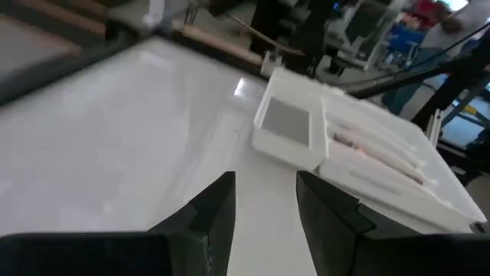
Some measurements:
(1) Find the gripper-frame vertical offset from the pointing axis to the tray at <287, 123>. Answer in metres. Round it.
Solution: down by 0.08 m
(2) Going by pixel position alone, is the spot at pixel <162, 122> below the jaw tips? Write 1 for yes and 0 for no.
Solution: 0
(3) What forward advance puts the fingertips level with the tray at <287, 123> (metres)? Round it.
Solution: ~0.38 m
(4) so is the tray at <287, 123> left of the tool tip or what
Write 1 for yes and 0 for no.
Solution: 0
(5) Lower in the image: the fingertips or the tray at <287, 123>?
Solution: the fingertips
